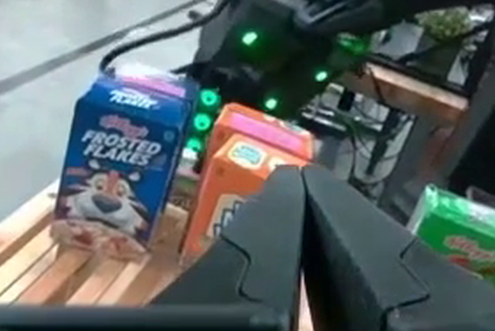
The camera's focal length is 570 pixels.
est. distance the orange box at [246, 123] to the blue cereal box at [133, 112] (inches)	3
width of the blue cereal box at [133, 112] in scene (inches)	3
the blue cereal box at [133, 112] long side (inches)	6
